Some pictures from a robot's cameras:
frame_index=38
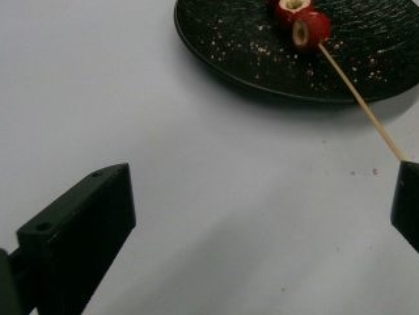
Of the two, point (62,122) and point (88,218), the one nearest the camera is point (88,218).
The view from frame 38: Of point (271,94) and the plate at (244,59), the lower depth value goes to point (271,94).
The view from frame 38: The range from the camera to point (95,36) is 243 mm.
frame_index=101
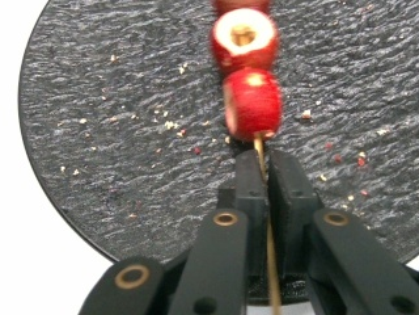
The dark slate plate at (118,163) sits 120 mm from the camera.
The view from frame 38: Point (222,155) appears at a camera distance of 172 mm.
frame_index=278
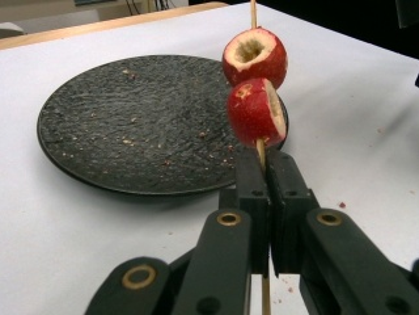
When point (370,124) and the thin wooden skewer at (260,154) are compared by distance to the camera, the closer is the thin wooden skewer at (260,154).
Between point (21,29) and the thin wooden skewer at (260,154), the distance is 1793 mm.
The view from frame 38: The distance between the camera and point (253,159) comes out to 170 mm.
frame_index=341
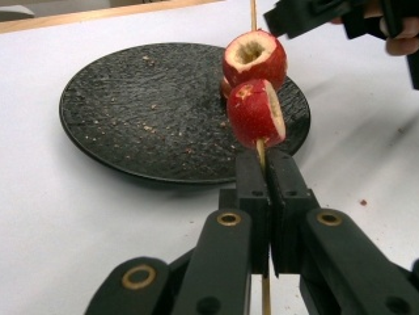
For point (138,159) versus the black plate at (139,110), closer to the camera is point (138,159).
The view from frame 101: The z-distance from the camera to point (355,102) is 126 mm.
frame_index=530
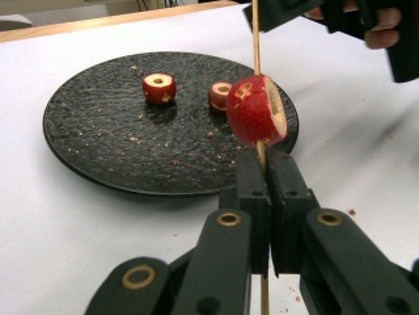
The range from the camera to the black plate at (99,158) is 203 mm.
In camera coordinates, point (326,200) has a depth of 209 mm.
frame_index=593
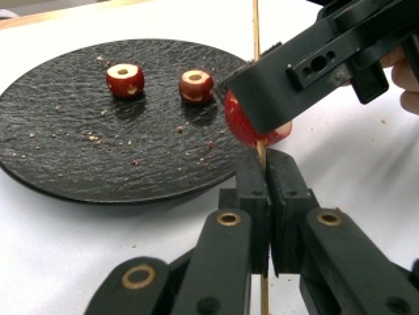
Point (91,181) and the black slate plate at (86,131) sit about 56 mm from each other.
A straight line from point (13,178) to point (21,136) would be 41 mm long.
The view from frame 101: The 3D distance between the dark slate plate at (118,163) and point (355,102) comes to 109 mm.
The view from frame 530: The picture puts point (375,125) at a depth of 285 mm.
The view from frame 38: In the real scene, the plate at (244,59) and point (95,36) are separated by 130 mm, point to point.
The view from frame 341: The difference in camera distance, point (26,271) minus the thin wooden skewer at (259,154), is 56 mm.
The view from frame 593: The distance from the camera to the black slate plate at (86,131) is 214 mm.
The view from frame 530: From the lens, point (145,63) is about 307 mm away.
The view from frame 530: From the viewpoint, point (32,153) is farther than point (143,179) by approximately 38 mm.
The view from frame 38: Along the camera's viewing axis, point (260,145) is 176 mm out.
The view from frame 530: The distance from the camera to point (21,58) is 333 mm.
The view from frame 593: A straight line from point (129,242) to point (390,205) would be 170 mm long.
